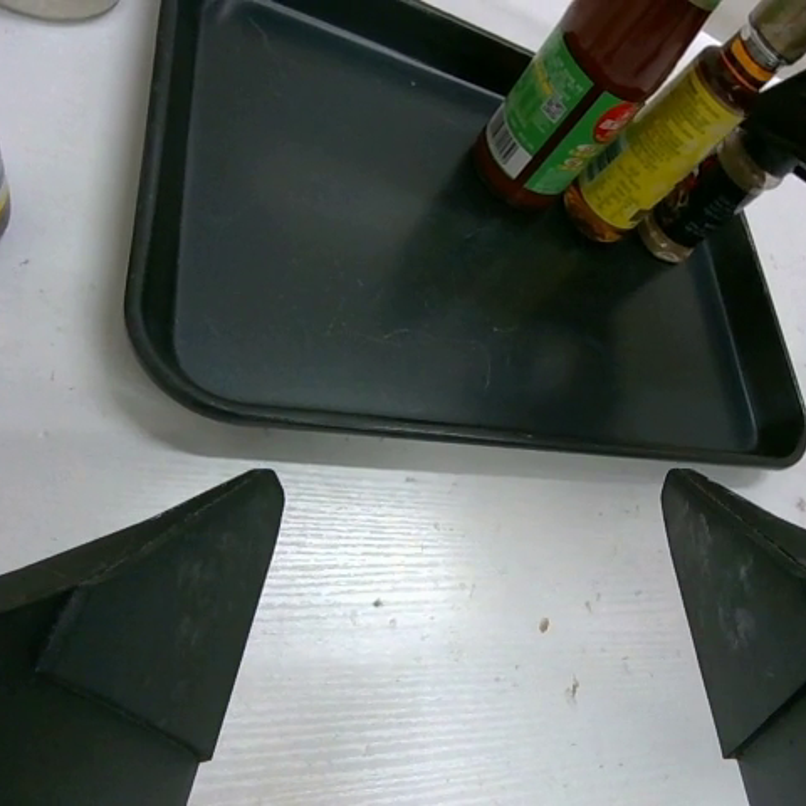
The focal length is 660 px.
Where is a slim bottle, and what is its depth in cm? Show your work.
Pixel: (612, 51)
Opposite edges: (540, 50), (634, 116)
Apparent size = √((634 - 540)² + (116 - 50)²) = 115 px
Real size ≈ 5.1 cm
Distance from the camera = focal length × real size / apparent size = 660 × 5.1 / 115 = 29.3 cm
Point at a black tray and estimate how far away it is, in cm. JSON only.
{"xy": [331, 276], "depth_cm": 27.1}
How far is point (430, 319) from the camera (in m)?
0.29
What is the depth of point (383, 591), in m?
0.23
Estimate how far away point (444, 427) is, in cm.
24.7
